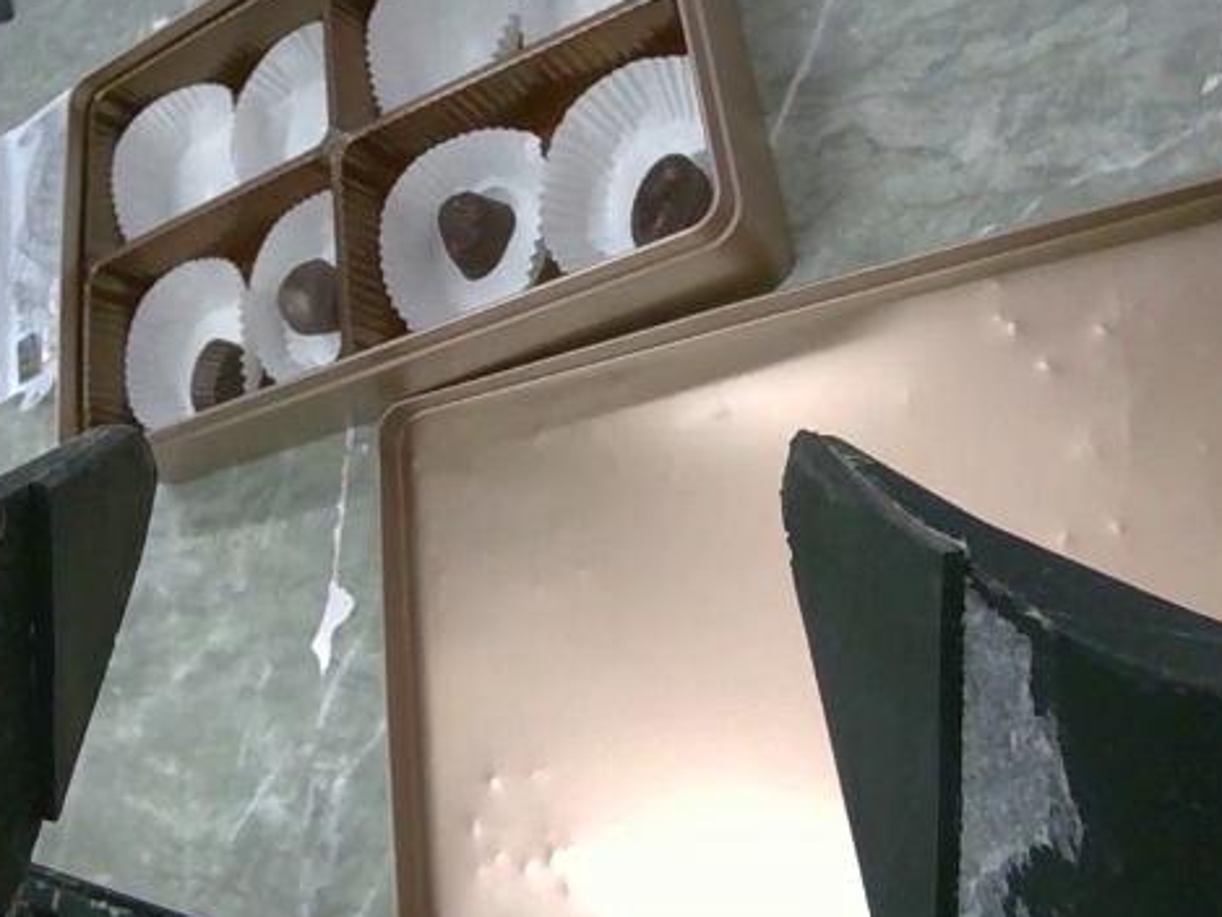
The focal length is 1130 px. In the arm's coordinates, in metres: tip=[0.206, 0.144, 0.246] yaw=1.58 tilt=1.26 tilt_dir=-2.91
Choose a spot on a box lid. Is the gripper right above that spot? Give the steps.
Box lid: at (999, 480)
Spot straight below the gripper: (943, 589)
Gap right in the image ~ 0.020 m
Gap up in the image ~ 0.030 m
Image right, in the arm's axes = (cos(yaw), sin(yaw)) = (cos(1.58), sin(1.58)) = (-0.009, 1.000)
Image up, in the arm's axes = (-sin(yaw), cos(yaw)) = (-1.000, -0.009)
Move = gap right * image right + gap up * image up = 0.020 * (-0.009, 1.000) + 0.030 * (-1.000, -0.009) = (-0.030, 0.020) m
Target = tip + move = (0.206, 0.144) + (-0.030, 0.020) = (0.176, 0.164) m
Length of the move = sqrt((-0.030)**2 + 0.020**2) = 0.036 m
Lined up (within 0.02 m)? 0.036 >= 0.02, so no
